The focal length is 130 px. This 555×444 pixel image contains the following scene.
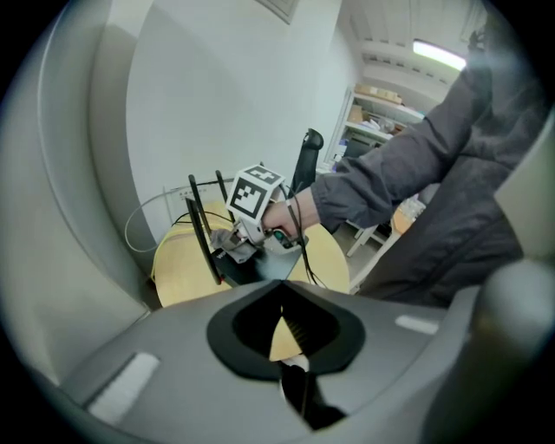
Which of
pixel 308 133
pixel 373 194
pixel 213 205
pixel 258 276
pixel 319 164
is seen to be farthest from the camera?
pixel 319 164

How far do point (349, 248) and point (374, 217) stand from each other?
1.685 metres

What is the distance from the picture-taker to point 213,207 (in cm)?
49.7

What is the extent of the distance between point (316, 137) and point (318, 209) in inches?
43.60

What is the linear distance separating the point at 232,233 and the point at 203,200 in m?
0.353

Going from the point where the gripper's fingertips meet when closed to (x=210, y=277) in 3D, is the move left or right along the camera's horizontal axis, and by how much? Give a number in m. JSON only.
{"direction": "left", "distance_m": 0.170}

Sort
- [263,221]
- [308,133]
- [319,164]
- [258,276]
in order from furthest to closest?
[319,164], [308,133], [258,276], [263,221]

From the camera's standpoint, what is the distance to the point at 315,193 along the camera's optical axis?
0.643 feet

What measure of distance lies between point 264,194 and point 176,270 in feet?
0.938

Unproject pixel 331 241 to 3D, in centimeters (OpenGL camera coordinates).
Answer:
(20.5, -7.7, -48.7)

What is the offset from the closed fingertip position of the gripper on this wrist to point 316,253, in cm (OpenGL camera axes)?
(11.8, -5.3, -31.0)

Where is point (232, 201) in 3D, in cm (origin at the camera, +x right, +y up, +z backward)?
(-7.4, 3.3, -20.2)

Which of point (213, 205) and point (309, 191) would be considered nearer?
point (309, 191)

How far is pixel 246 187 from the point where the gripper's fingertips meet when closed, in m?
0.144

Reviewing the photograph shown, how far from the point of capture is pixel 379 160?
0.494 feet

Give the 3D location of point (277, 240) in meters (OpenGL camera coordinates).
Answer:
(-0.002, -0.034, -0.233)

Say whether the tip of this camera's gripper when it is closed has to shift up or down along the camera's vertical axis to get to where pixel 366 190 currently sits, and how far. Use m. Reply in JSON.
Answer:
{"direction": "up", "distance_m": 0.098}

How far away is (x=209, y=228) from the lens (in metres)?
0.258

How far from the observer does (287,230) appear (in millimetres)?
230

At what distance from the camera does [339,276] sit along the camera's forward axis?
36.0 centimetres

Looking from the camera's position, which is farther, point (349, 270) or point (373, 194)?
point (349, 270)

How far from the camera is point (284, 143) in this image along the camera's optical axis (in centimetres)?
69.7

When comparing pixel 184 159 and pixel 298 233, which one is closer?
pixel 298 233

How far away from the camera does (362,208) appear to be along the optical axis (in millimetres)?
177

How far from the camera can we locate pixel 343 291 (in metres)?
0.317

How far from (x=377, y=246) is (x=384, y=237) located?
21.2 centimetres

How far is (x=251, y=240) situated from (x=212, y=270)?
9.8 cm
